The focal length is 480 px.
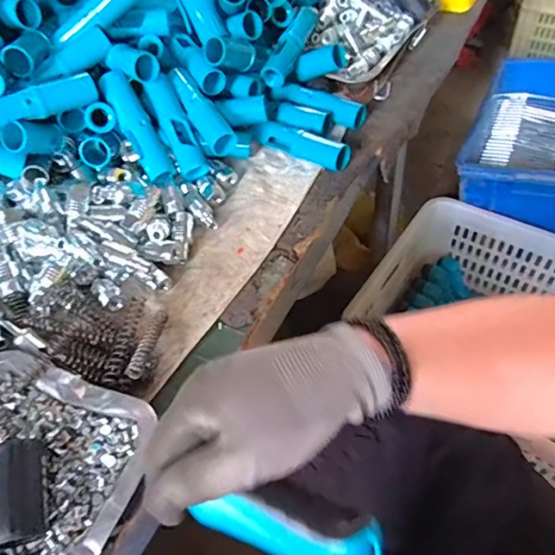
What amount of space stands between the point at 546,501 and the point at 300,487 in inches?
11.26

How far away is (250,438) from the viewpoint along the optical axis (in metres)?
0.243

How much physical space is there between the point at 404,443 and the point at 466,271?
0.686 m

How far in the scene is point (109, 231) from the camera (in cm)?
46.5

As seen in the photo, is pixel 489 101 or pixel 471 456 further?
pixel 489 101

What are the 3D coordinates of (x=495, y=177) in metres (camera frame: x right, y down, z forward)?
(0.388, -0.178, 0.863)

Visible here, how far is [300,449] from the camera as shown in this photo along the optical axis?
24.7 cm

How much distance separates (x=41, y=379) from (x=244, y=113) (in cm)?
34.9

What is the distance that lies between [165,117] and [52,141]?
0.119 meters

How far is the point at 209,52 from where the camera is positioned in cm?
54.0

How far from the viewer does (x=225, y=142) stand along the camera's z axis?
50.5 cm

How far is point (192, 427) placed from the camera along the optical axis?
0.254 m

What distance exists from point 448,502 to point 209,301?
10.71 inches

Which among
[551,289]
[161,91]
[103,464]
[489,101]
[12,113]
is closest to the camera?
[103,464]

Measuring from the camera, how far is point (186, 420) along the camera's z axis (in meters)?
0.255

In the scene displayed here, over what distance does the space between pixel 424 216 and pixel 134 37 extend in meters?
0.628

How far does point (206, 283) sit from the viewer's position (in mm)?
455

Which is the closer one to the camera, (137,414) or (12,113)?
(137,414)

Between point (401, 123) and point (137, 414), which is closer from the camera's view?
point (137, 414)

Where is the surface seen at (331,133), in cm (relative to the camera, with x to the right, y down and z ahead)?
(6.5, -17.5, 58.7)

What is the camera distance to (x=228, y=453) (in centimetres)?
24.4

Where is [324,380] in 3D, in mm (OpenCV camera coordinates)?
(25, 54, 255)

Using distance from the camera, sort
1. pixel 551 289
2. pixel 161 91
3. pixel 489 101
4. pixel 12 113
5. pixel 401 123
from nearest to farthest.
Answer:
pixel 12 113 → pixel 161 91 → pixel 401 123 → pixel 551 289 → pixel 489 101
